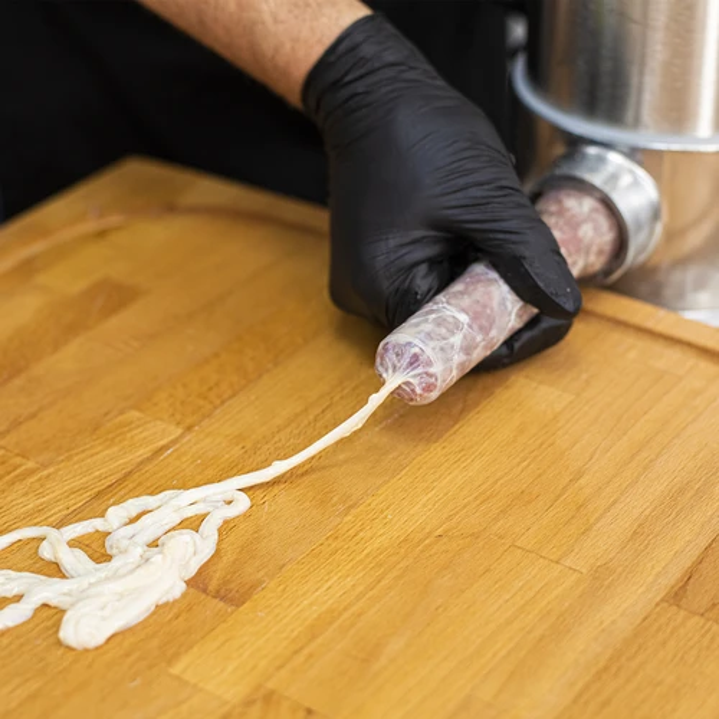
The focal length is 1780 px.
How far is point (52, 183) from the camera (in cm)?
117.6
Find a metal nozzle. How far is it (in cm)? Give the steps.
Location: (617, 197)
Opposite edges: (570, 148), (653, 249)
Apparent span = √((653 - 570)² + (249 - 148)²) = 131 px
Real span ≈ 6.8 cm
Depth = focal length · real span / apparent span = 1780 · 6.8 / 131 = 92.4 cm
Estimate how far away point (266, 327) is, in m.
0.954
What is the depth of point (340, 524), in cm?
80.8
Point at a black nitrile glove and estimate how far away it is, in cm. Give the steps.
Location: (423, 190)
Opposite edges: (331, 46), (529, 354)
Apparent span = √((529 - 331)² + (354 - 46)²) = 366 px
Real span ≈ 18.5 cm
Depth = focal length · real span / apparent span = 1780 · 18.5 / 366 = 90.0 cm
